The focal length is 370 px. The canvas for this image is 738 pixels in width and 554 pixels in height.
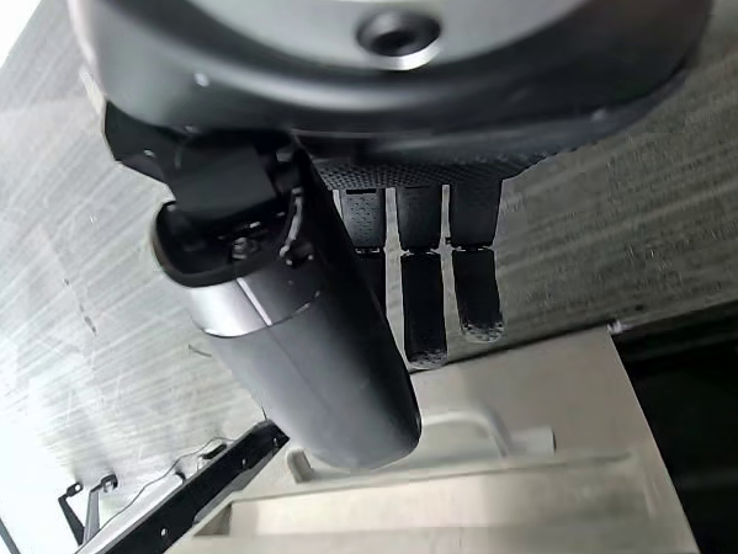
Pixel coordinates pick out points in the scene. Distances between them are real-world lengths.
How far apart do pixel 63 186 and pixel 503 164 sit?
1.430 metres

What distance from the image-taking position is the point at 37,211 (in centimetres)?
120.7

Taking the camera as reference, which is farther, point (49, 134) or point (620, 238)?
point (49, 134)

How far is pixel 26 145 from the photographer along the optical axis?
45.41 inches

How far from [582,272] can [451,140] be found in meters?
0.620

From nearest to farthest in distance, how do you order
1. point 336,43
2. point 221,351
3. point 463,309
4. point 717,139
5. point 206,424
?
point 336,43 → point 221,351 → point 463,309 → point 717,139 → point 206,424

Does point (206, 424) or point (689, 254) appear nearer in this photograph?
point (689, 254)

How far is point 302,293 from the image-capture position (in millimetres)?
63

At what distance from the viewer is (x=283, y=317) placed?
6.3cm

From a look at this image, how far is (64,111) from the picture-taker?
104.2 cm

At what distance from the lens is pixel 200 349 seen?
103.3cm

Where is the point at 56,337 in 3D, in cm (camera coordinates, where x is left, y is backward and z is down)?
(112.9, -133.1, 22.0)

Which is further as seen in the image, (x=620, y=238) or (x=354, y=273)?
(x=620, y=238)

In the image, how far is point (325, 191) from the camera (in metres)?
0.068

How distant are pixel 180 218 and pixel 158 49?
1.04 inches

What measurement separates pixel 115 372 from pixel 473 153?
4.901 ft

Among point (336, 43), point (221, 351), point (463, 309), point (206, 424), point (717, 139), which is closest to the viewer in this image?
point (336, 43)

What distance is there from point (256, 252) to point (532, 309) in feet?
2.125

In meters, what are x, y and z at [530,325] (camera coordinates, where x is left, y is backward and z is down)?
(-0.277, -0.641, 0.084)

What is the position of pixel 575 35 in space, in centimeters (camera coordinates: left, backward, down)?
(-2.4, -4.4, -2.8)

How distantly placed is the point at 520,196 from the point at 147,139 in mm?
628

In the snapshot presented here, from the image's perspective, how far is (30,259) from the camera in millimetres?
1288

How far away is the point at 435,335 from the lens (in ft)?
0.461
